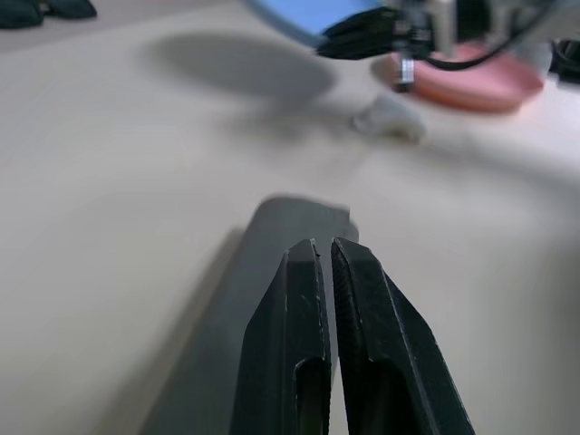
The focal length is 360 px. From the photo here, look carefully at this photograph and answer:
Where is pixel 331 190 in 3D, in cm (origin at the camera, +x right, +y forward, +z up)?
(2.9, 26.1, 2.0)

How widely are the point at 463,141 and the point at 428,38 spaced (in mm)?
115

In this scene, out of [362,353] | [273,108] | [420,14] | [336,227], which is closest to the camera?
[362,353]

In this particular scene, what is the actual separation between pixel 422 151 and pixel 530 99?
20.1 centimetres

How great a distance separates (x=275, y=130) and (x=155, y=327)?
0.661 ft

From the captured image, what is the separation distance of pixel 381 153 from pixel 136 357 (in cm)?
24.2

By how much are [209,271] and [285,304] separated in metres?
0.135

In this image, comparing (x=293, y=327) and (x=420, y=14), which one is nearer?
(x=293, y=327)

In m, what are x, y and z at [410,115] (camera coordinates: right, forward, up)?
(0.107, 0.322, 0.093)

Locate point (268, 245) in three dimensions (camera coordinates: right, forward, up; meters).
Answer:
(-0.011, 0.178, -0.013)

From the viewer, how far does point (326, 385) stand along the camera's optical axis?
0.197 ft

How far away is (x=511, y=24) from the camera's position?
0.854 feet

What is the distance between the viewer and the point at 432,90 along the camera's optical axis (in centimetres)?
40.4

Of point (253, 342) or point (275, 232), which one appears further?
point (275, 232)

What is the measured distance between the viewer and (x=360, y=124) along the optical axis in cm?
33.5

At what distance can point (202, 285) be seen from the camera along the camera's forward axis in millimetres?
187

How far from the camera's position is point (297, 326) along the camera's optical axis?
6.3cm

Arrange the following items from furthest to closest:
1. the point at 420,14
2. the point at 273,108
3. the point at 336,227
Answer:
1. the point at 273,108
2. the point at 420,14
3. the point at 336,227

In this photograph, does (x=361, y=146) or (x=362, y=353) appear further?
(x=361, y=146)

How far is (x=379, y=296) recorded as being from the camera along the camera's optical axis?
2.71 inches

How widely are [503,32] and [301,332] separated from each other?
30.0cm

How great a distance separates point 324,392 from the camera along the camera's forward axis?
6.0cm

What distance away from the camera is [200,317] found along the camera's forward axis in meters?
0.173
